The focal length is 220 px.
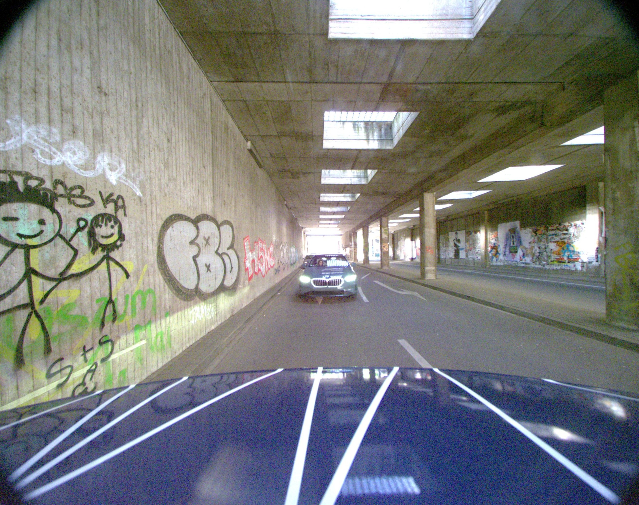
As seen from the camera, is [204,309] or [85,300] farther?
[204,309]

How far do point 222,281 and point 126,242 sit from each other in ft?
8.24

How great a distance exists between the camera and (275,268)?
1103 centimetres

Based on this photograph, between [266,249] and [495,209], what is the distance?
17.4 m

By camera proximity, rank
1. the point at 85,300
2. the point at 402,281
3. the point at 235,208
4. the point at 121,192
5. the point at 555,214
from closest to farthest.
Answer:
the point at 85,300, the point at 121,192, the point at 235,208, the point at 402,281, the point at 555,214

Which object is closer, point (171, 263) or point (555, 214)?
point (171, 263)

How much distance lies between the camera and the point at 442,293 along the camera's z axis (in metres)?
8.00

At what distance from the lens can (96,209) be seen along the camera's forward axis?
7.15 ft

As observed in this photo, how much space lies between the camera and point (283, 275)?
13.2m

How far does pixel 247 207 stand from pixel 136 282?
15.0ft

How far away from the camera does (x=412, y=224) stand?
2933 cm

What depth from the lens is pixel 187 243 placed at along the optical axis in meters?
3.66

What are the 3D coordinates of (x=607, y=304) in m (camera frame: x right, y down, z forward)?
(4.94, 0.86, 3.87)

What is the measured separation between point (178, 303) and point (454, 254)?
2425 cm

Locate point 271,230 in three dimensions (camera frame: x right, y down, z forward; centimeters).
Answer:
(-226, -111, 1019)

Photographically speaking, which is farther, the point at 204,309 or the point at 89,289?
the point at 204,309

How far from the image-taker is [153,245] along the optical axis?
291cm

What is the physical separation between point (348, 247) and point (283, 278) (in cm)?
2565

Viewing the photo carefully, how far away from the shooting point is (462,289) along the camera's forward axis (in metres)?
8.63

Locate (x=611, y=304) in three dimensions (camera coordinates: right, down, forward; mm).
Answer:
(4928, 832, 3805)

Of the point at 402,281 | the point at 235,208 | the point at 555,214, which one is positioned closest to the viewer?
the point at 235,208

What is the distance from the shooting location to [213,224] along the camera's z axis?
4542mm

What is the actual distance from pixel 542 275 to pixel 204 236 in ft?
56.0
